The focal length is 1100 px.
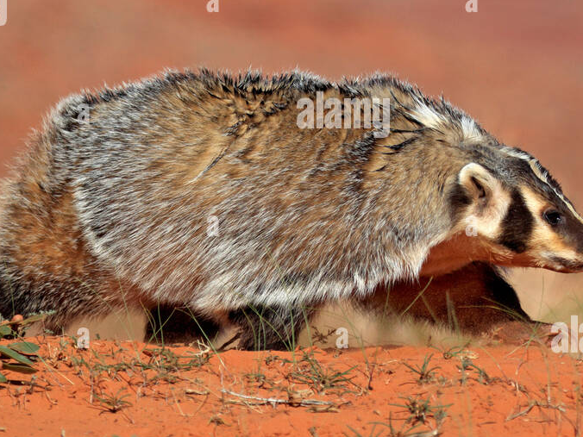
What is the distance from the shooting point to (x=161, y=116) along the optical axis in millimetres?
5258

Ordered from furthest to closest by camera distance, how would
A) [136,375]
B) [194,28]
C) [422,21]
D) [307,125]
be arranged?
1. [422,21]
2. [194,28]
3. [307,125]
4. [136,375]

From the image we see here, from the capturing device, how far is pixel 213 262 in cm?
494

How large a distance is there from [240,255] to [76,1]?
690 inches

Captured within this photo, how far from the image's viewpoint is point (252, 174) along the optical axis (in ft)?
16.3

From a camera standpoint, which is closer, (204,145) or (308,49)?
(204,145)

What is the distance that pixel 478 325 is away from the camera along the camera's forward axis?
5.09 m

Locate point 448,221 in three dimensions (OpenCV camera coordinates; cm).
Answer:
(69, 2, 480)

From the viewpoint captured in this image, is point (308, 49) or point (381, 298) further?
point (308, 49)

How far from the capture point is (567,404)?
3.76 metres

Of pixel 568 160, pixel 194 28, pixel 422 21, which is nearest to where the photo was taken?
pixel 568 160

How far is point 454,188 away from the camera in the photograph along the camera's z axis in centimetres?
482

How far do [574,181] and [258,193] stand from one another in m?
11.7

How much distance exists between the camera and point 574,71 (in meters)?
23.7

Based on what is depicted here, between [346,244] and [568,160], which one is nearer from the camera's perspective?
[346,244]

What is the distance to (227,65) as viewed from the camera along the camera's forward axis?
19.5 meters

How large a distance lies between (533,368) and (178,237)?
1.74m

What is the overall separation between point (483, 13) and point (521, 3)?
168 centimetres

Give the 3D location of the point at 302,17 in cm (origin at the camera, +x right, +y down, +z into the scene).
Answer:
(24, -445, 2405)

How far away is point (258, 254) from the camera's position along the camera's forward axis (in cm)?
485

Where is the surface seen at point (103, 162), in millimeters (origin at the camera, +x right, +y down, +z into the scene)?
(-887, -266, 5205)

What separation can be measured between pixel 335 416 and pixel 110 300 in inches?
73.9

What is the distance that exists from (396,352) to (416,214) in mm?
667
